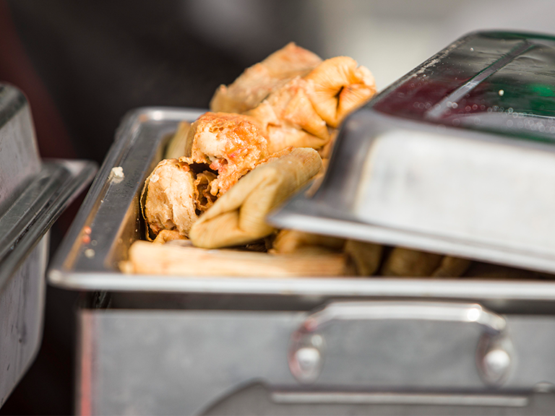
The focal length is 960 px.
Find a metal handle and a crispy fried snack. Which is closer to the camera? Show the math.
Metal handle: at (393, 310), depth ≈ 43.9 cm
Crispy fried snack: at (254, 200), depth ≈ 50.2 cm
Depths: 43.9 < 50.2
Closer to the camera: metal handle
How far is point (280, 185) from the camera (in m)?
0.508
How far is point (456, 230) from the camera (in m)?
0.448
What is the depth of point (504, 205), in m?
0.446
